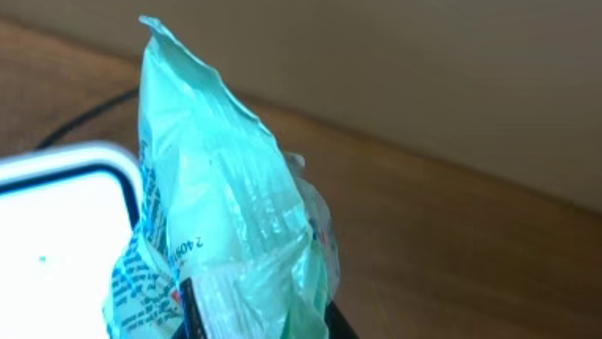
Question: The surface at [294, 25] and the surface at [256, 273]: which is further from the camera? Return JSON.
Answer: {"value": "surface at [294, 25]"}

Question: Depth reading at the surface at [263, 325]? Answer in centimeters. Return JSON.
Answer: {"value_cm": 7.6}

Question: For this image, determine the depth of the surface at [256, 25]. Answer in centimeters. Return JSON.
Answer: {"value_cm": 30.8}

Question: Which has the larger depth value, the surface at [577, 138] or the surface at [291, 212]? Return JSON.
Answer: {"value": "surface at [577, 138]"}

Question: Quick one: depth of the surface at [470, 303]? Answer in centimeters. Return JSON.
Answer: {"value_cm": 43.7}

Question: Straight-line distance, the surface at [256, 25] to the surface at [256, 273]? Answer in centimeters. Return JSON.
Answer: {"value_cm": 25.2}

